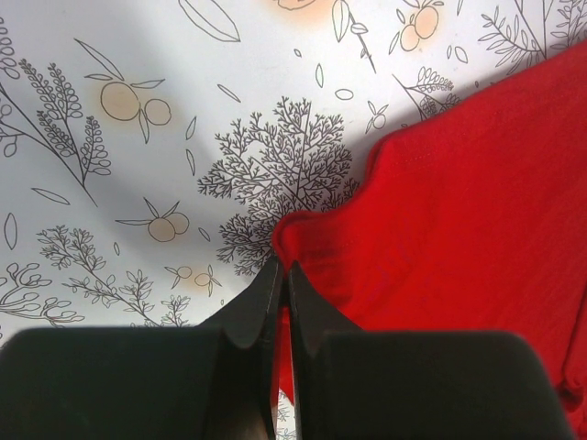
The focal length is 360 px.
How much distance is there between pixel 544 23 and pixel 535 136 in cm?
4.8

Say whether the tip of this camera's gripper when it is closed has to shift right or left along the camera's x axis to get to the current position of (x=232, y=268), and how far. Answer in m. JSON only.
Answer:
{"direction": "left", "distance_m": 0.022}

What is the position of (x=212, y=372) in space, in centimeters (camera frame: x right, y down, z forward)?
(-0.7, 1.4, 3.3)

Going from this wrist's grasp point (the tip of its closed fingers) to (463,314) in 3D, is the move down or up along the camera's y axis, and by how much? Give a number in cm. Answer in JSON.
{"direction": "down", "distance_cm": 4.2}

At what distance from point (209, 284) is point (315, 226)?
0.052m

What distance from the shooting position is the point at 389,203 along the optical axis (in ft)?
0.520

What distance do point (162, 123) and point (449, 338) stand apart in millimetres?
107

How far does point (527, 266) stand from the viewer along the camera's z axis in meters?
0.228

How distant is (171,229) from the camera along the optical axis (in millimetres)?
135

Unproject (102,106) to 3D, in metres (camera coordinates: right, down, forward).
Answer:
(-0.055, -0.035, 0.106)

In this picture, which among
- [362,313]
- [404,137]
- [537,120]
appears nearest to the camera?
[404,137]

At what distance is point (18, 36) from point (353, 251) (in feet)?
0.449

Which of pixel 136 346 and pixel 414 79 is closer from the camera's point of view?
pixel 136 346

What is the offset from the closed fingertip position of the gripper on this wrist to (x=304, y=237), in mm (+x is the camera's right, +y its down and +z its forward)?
(9, -12, 3)

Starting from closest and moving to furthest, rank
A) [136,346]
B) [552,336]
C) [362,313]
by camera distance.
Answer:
[136,346] → [362,313] → [552,336]

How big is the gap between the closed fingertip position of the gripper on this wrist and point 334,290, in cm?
3.8

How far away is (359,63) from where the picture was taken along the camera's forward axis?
0.125 metres

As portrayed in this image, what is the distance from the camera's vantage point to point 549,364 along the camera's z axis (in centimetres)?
33.4

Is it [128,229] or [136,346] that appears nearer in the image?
[136,346]

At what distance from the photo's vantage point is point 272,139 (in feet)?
0.426

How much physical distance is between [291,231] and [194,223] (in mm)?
39

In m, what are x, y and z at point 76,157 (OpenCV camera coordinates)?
(-0.066, -0.021, 0.111)

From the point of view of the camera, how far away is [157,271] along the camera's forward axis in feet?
0.469

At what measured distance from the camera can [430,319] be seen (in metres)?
0.222

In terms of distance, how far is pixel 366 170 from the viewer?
148 mm

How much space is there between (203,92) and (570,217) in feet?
0.741

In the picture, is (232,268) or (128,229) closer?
(128,229)
